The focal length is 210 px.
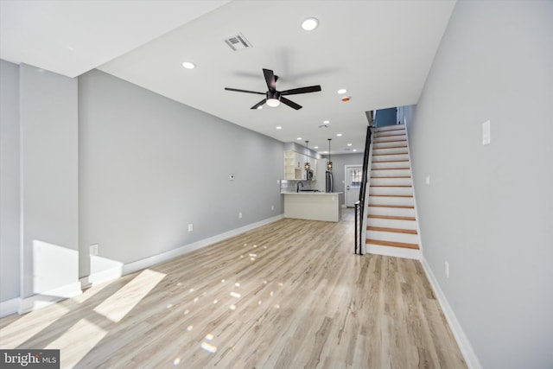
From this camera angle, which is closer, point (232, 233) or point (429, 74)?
point (429, 74)

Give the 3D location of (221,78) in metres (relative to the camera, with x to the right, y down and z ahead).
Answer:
(-0.78, -1.52, 2.96)

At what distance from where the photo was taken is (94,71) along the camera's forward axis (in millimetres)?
2707

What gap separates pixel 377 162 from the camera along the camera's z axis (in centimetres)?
540

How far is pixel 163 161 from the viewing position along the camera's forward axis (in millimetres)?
3520

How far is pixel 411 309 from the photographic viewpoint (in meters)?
2.08

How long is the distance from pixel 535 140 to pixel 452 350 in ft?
5.35

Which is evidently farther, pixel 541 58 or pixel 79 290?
pixel 79 290

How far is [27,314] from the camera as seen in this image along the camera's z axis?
2.10 metres

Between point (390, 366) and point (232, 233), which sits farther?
point (232, 233)

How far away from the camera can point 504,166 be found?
105cm

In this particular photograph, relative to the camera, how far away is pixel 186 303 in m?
2.23

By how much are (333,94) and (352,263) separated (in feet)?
9.31

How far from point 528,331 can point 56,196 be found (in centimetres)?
386

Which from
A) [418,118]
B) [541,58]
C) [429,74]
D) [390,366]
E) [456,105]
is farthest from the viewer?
[418,118]

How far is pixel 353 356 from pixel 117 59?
384cm

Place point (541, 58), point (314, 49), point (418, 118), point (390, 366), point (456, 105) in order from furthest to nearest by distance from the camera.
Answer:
point (418, 118) → point (314, 49) → point (456, 105) → point (390, 366) → point (541, 58)

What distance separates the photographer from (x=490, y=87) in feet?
3.85

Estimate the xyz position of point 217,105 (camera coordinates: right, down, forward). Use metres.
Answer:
(-1.14, -1.51, 3.99)

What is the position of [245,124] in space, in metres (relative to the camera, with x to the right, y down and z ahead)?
(-0.78, -1.52, 5.29)

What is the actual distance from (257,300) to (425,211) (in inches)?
107

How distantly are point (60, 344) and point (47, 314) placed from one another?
0.66 meters

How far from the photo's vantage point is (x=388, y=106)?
416 cm
